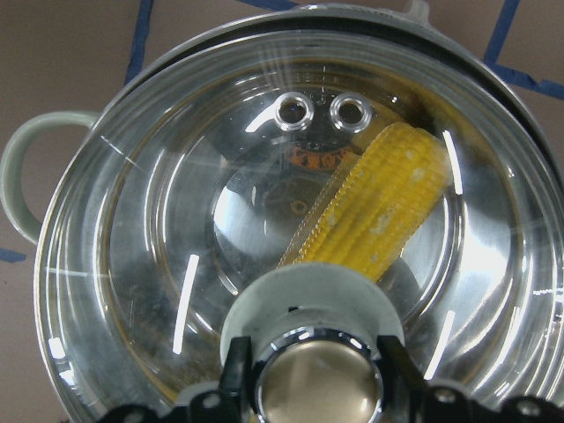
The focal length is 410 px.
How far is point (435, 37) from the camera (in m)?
0.169
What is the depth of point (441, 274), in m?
0.228
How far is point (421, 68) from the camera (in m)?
0.176
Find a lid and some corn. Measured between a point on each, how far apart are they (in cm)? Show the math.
Lid: at (185, 196), depth ≈ 24.2 cm
Corn: at (361, 220), depth ≈ 21.4 cm
Offset in the image plane ≈ 10.0 cm
Depth offset = 24.2 − 21.4 = 2.8 cm
Total distance = √(offset in the image plane² + depth offset²) = √(10.0² + 2.8²) = 10.4 cm
